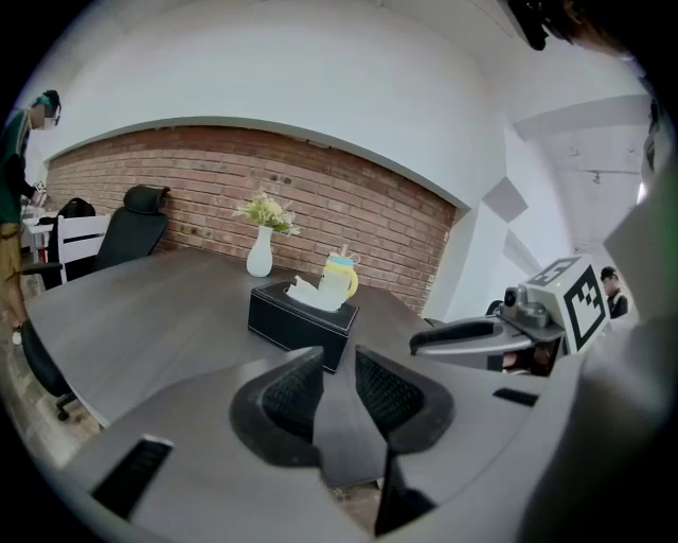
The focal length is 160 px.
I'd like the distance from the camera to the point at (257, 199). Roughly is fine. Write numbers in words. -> Fifty-three centimetres.
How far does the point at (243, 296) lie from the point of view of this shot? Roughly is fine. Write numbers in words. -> Forty-four centimetres.
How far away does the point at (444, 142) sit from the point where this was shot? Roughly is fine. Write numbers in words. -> Sixty-seven centimetres.
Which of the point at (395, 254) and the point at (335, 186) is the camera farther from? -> The point at (395, 254).
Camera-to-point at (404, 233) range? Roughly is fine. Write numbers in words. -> Ninety-one centimetres.
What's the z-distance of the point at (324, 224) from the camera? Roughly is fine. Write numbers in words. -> Eighty-one centimetres.
